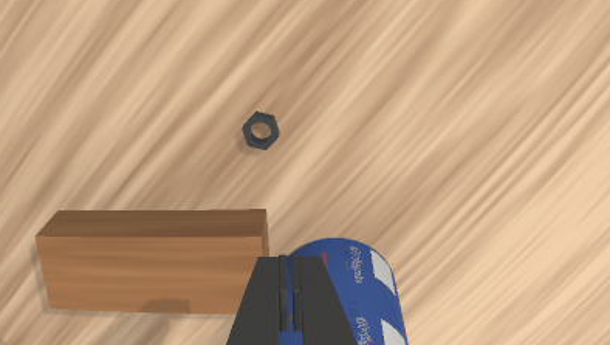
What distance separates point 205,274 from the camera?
25.5cm

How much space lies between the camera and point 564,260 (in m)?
0.281

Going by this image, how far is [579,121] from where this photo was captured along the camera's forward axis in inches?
10.18

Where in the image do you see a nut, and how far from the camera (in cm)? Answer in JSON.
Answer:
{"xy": [256, 140], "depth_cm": 26.0}

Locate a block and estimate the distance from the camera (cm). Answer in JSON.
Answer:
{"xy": [150, 259], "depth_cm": 25.3}

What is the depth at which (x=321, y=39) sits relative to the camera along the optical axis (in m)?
0.249

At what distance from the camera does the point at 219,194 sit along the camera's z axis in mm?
272

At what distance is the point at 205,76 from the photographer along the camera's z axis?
255mm

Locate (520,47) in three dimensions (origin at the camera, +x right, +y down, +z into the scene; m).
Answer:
(0.086, -0.048, 0.249)

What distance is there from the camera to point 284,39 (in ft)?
0.819

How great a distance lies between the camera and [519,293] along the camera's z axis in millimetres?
287

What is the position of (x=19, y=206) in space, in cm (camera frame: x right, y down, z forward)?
(-12.7, 1.7, 27.7)
